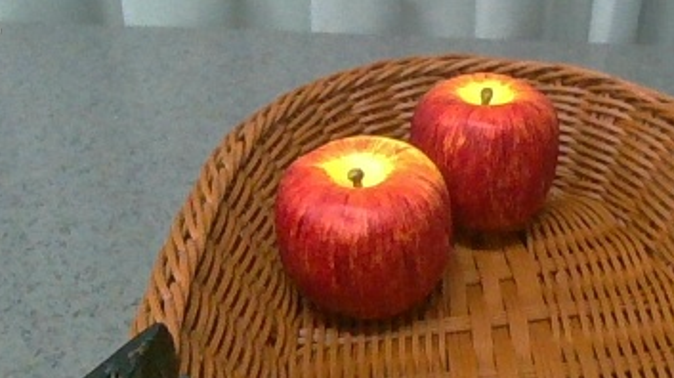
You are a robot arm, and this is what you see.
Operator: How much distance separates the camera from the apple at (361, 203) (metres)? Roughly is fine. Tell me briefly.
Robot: About 0.28 m from the camera.
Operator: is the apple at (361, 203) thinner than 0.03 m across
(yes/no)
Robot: no
